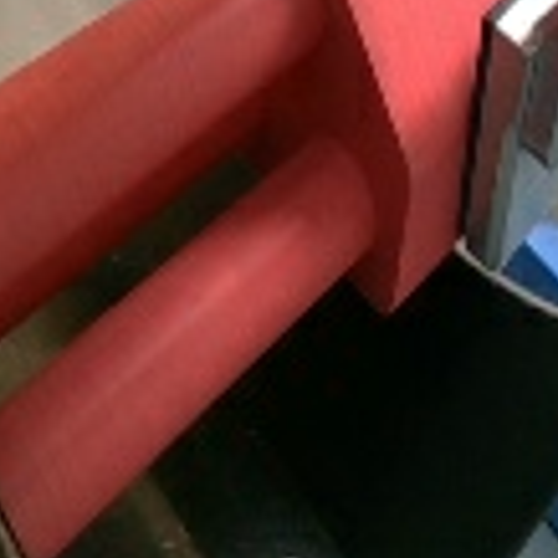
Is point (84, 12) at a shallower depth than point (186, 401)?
no
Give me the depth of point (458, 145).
115 mm
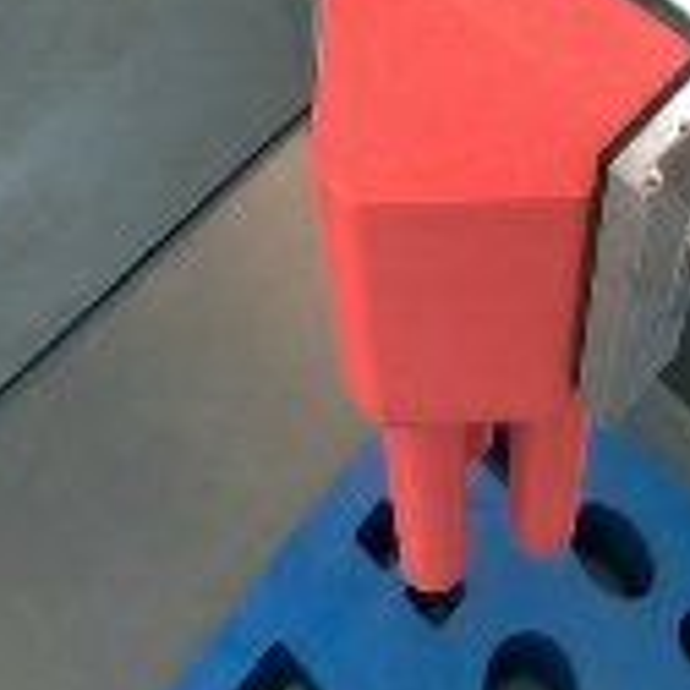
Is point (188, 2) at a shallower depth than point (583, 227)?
no
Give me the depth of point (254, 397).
508 mm
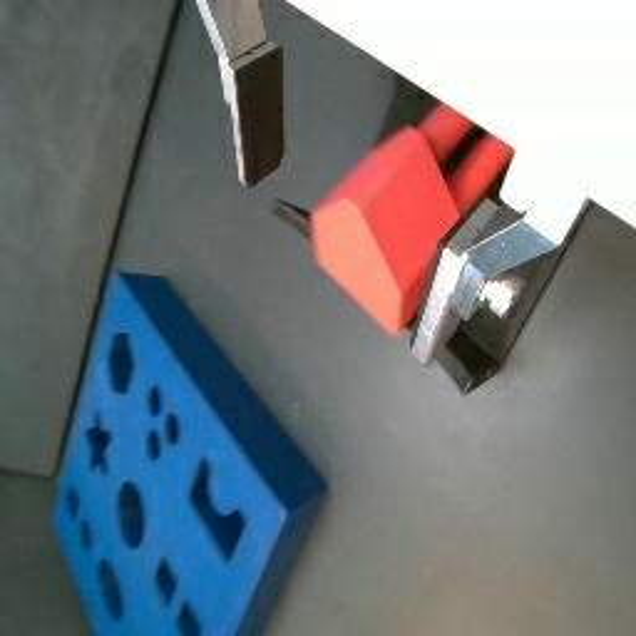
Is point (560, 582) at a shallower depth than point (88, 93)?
yes
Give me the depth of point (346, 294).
270 mm
